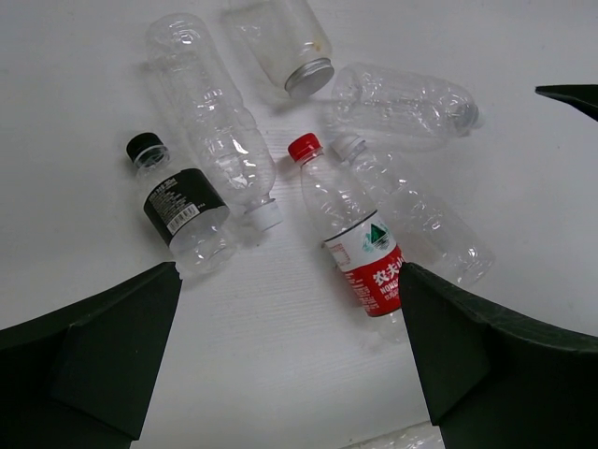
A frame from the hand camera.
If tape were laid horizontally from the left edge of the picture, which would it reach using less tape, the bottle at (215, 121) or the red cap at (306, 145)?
The bottle.

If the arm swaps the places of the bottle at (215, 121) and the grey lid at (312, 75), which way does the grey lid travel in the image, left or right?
Left.

